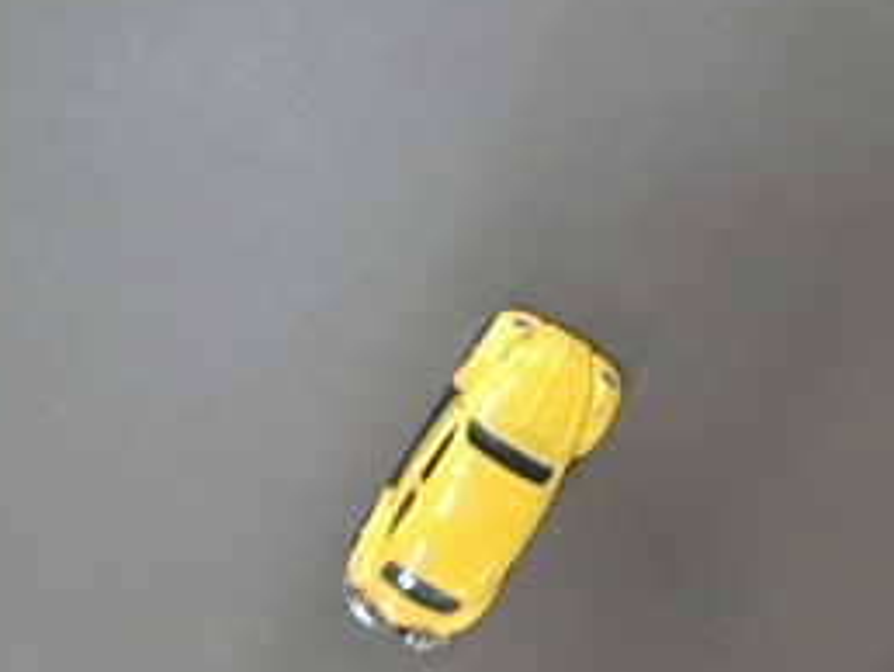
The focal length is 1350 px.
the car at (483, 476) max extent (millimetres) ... 106
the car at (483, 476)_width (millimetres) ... 43
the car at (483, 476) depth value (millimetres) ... 400
